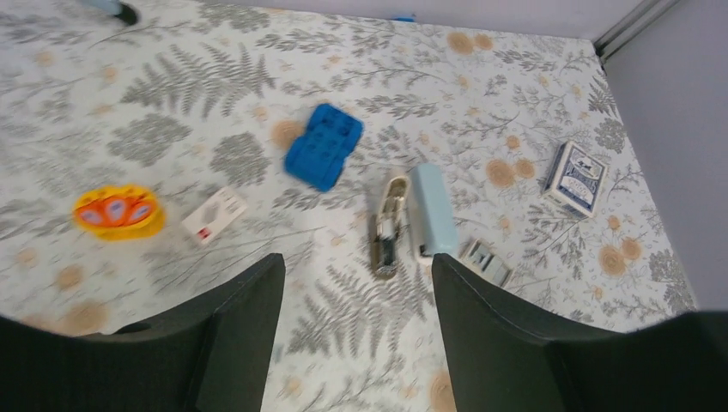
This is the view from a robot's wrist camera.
At full length, the small white box at (205,222) measures close to 0.054 meters.
The span of the blue toy car at (319,150) from edge to edge is 0.050 meters.
Measured across, the small white box at (205,222) comes to 0.030 meters.
The blue toy car at (319,150) lies at a distance from the stapler at (433,231) of about 0.137 meters.
